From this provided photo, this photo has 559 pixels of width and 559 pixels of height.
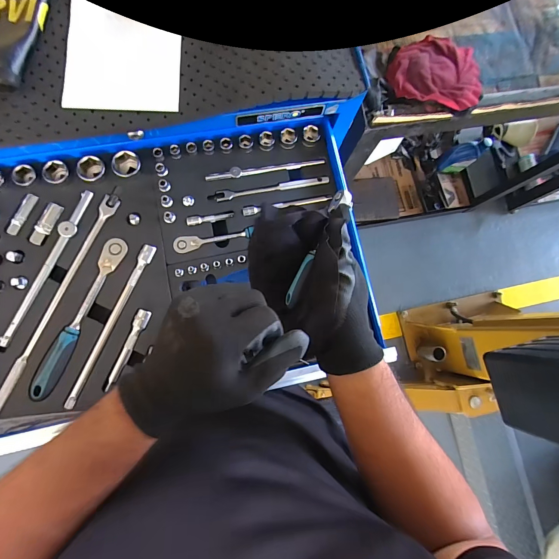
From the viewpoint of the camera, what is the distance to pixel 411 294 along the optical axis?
1574mm

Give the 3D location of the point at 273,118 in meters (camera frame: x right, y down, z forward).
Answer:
(-0.009, -0.243, 0.481)

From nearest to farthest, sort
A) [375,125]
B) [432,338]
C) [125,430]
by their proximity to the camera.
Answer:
[125,430] → [375,125] → [432,338]

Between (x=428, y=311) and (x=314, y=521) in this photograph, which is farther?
(x=428, y=311)

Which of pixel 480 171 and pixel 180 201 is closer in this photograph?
pixel 180 201

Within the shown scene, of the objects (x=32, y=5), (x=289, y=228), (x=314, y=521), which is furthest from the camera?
(x=32, y=5)

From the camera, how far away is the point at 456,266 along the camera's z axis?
1522mm

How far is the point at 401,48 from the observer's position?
25.66 inches

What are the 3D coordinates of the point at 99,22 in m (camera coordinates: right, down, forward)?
(-0.258, -0.370, 0.458)

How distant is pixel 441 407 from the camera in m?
1.211

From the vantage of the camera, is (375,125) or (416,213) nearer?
(375,125)

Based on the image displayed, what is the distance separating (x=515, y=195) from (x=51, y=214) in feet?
6.062

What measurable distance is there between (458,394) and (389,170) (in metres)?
1.013

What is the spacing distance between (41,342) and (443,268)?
1563 mm

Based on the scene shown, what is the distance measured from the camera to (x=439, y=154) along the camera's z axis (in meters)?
1.519

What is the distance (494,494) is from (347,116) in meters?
1.697

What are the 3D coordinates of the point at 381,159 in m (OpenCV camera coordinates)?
(0.483, -0.569, 1.514)

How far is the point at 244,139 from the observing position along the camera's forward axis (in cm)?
52.3

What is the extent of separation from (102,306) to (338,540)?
418 millimetres

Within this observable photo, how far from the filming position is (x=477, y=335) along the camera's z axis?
1.139 m

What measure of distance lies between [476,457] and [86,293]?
1.678 metres

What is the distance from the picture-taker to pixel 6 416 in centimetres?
43.6

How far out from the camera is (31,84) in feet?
1.407
